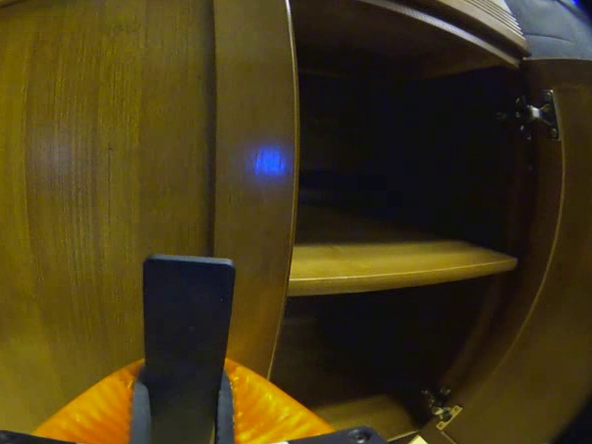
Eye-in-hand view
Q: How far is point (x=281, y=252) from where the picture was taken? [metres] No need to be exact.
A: approximately 0.14 metres
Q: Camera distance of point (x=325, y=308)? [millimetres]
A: approximately 620 millimetres
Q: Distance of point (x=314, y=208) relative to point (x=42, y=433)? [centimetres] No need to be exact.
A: approximately 41 centimetres
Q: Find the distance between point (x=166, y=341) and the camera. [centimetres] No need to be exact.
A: approximately 9 centimetres
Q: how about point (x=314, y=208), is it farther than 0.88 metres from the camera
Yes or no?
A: no
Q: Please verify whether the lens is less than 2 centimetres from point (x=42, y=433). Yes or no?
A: no
